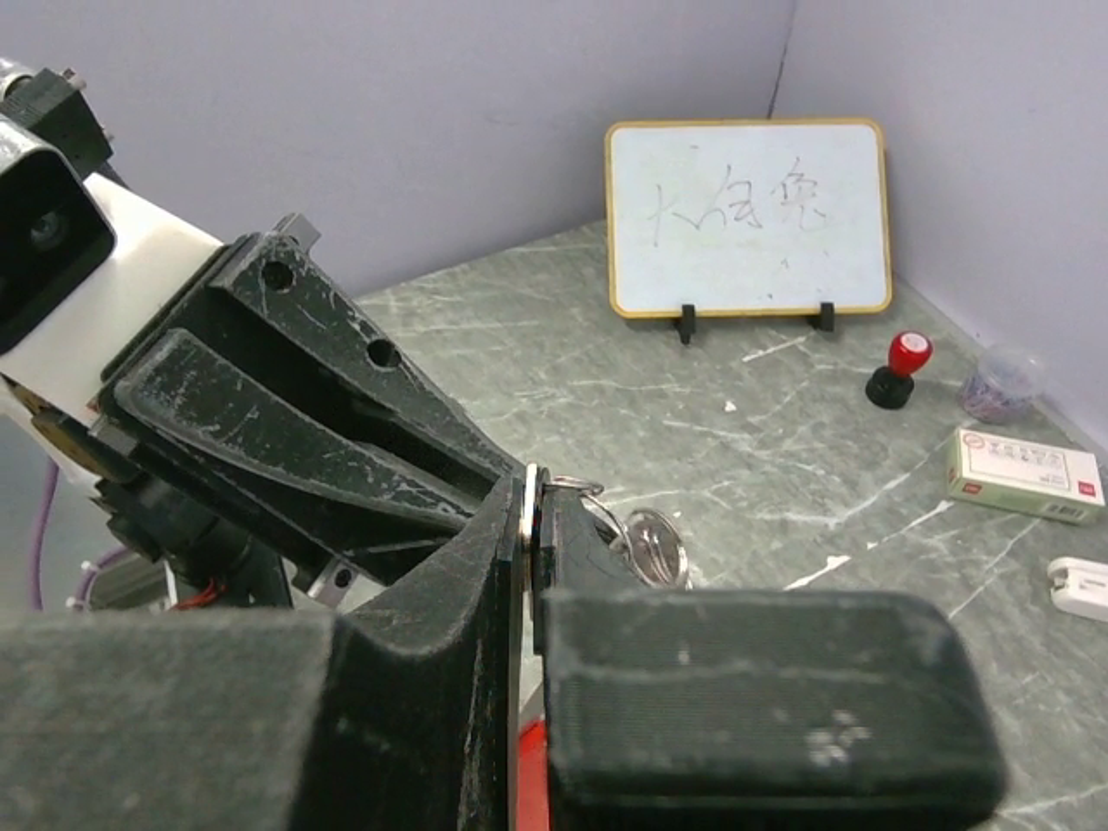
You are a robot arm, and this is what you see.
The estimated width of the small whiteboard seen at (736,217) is 21 cm.
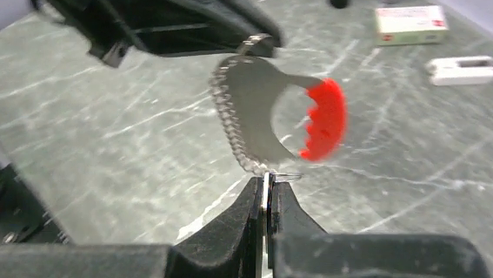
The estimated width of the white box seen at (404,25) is 6 cm.
